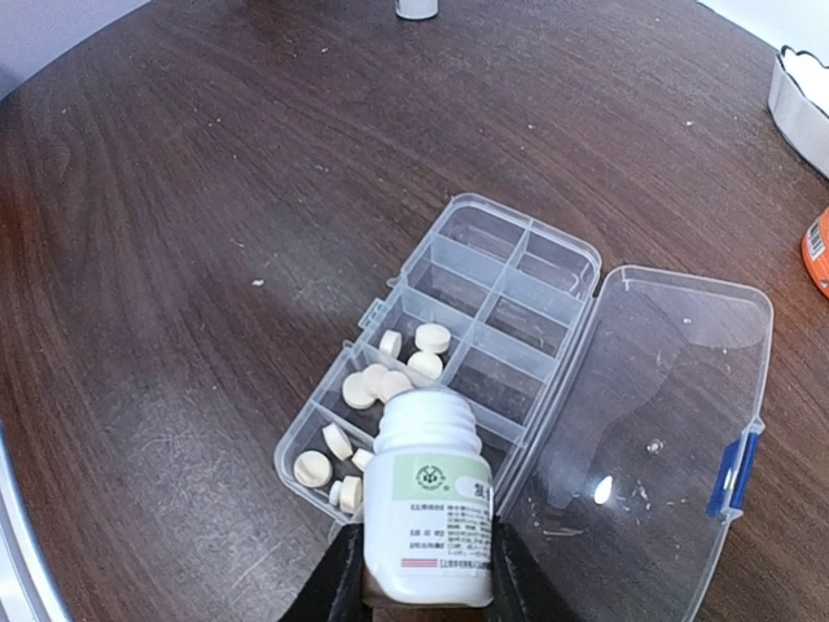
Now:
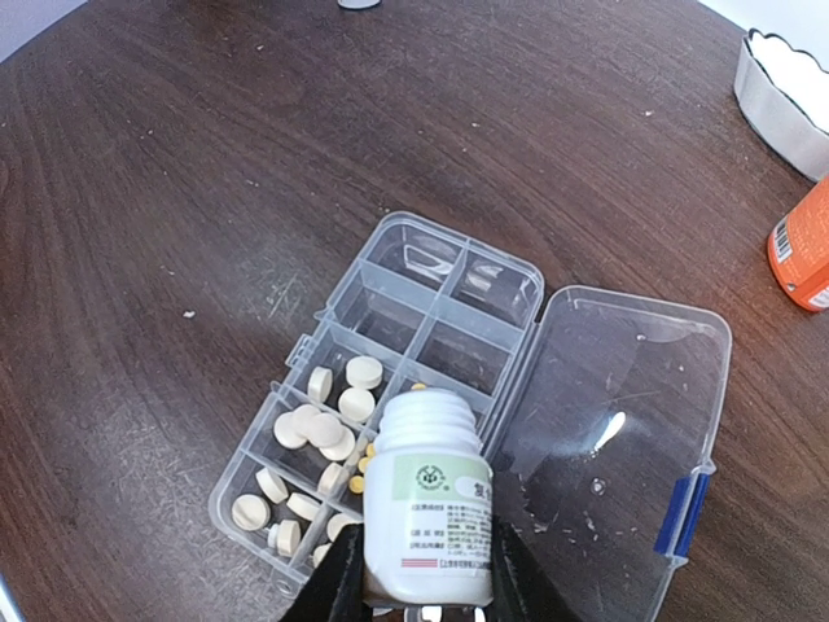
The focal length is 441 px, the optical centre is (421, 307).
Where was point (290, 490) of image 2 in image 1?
[356, 447]
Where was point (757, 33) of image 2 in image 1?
[789, 50]
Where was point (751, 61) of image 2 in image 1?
[784, 76]
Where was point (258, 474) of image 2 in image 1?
[325, 430]
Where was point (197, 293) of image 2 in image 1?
[267, 264]
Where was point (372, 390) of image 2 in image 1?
[440, 354]
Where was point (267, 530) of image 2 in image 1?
[328, 488]
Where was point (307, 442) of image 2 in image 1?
[376, 400]
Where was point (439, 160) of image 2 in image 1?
[499, 155]
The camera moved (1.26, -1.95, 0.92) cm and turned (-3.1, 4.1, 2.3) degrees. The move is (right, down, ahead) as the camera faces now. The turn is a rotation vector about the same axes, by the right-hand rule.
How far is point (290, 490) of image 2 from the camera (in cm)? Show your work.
Match in image 1: (356, 447)
Lens distortion: too large to triangulate
Depth by eye ≈ 13.0 cm
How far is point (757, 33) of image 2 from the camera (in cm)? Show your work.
Match in image 1: (789, 50)
Lens distortion: too large to triangulate
Depth by eye ≈ 22.1 cm
